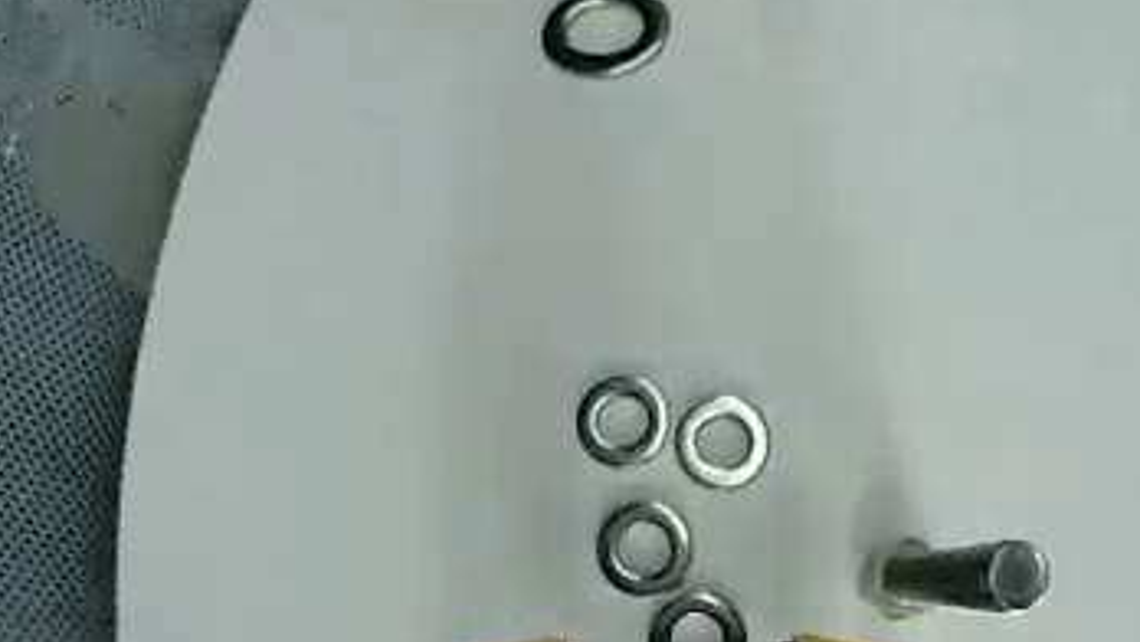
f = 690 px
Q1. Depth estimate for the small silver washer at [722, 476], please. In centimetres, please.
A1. around 13.7 centimetres

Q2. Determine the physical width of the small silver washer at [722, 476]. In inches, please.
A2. around 0.7 inches

